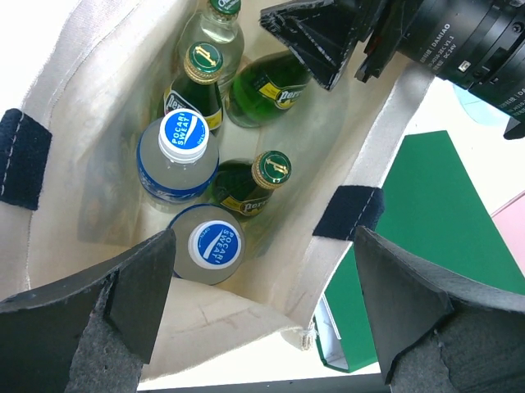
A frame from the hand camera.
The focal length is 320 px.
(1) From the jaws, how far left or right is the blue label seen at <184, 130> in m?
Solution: 0.049 m to the left.
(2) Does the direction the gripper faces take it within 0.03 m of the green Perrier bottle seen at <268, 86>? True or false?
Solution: False.
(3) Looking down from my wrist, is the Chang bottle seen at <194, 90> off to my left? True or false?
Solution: True.
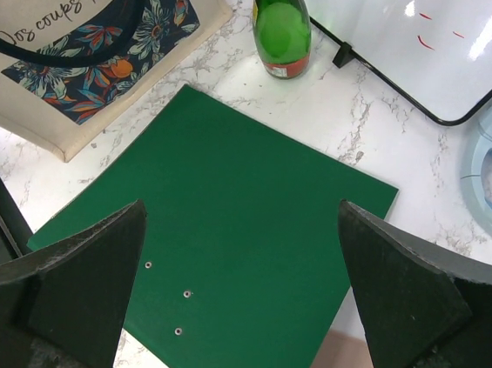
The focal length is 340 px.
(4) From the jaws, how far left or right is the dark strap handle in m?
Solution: 0.191 m to the left.
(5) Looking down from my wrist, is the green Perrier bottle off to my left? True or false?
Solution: False.
